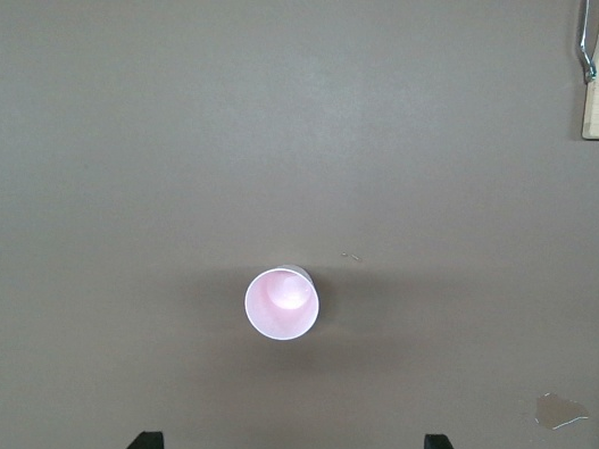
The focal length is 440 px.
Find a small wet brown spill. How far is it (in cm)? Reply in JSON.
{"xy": [556, 412], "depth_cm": 56.8}
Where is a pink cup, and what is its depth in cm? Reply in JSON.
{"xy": [281, 298], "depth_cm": 53.5}
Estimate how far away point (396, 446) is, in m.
0.580
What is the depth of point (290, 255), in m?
0.529
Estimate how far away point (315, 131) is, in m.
0.500
